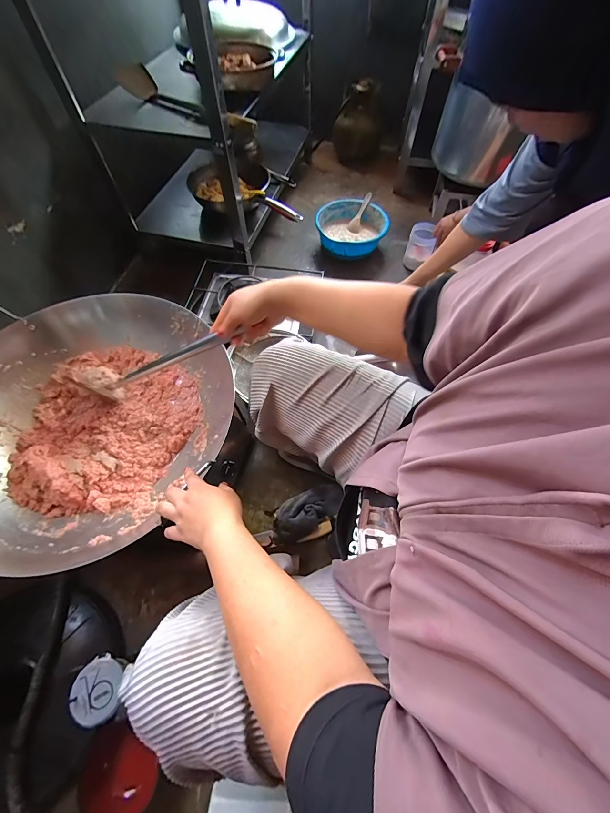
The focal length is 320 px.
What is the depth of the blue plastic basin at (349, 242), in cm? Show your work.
Edges: (315, 226), (390, 226)
Actual span ≈ 29.5 cm
Apparent span = 390 - 315 = 75 px
Distance from the camera = focal length · actual span / apparent span = 320 · 29.5 / 75 = 125.9 cm
